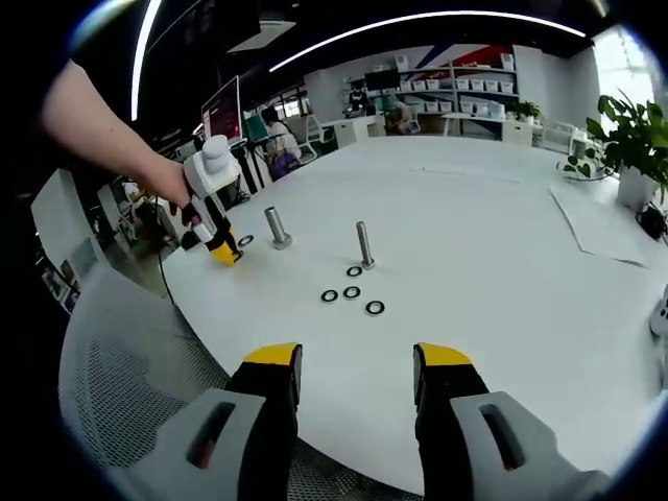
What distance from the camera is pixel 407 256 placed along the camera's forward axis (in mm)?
275

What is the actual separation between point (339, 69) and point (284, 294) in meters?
5.94

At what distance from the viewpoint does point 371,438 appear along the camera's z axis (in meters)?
0.12

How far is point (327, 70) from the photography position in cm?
415.9

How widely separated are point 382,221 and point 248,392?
0.32 m

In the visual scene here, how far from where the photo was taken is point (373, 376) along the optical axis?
6.35 inches

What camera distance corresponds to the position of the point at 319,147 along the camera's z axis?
11.053 ft

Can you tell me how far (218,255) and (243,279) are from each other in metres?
0.06

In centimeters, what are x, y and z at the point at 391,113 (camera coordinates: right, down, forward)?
(77.0, -243.6, 334.7)

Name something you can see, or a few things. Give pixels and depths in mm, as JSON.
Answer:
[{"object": "thin stud", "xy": [363, 244], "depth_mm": 254}, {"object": "threaded stud", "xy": [276, 225], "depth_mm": 333}]

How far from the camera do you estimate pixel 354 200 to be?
0.44 m

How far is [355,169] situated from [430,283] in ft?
1.62

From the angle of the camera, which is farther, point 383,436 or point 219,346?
point 219,346

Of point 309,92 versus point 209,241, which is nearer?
point 209,241

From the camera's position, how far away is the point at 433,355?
9.1 centimetres

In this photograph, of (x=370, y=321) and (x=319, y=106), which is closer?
(x=370, y=321)

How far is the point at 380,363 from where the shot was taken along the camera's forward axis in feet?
0.56

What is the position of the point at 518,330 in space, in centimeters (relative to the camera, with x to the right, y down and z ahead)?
(16.0, 7.6, 15.3)
